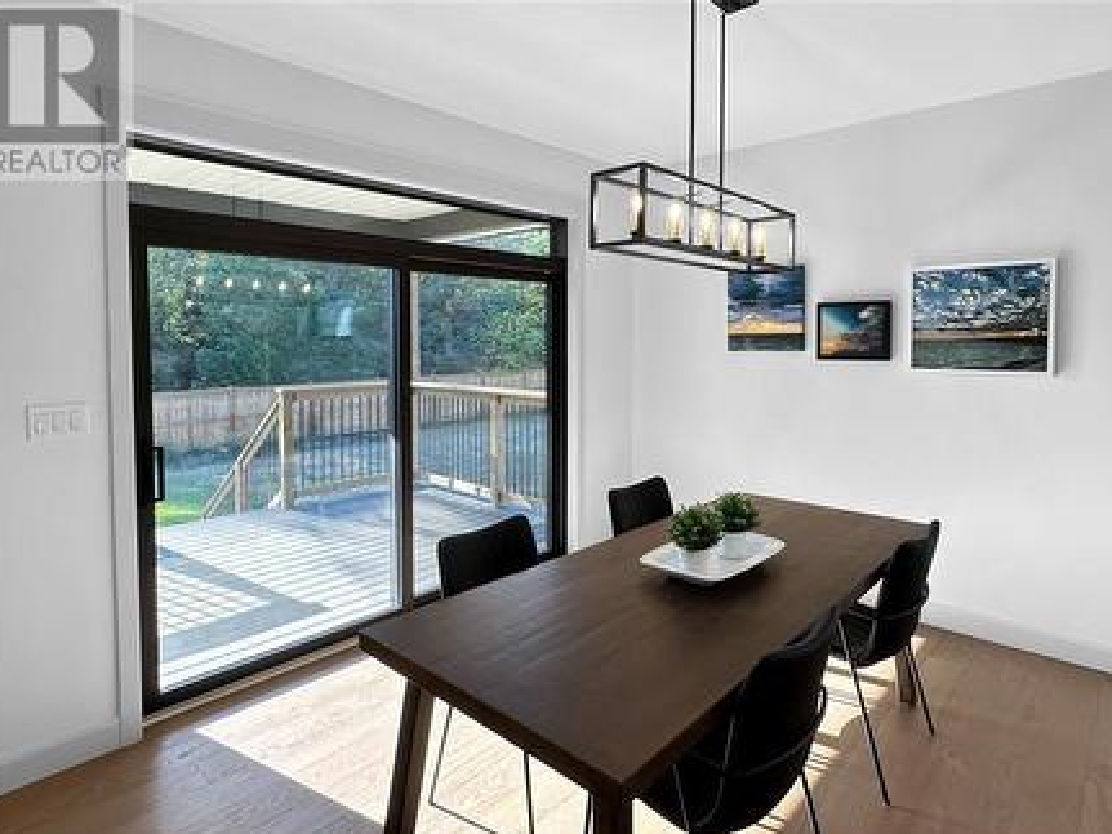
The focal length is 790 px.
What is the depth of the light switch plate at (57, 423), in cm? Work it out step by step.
Endpoints: (25, 422), (89, 417)
Physical size ~ 21.7 cm
Size in the image = sqrt((89 - 25)**2 + (422 - 417)**2) = 64 px
Distance from the camera = focal length * physical size / size in the image = 790 * 21.7 / 64 = 267.9 cm
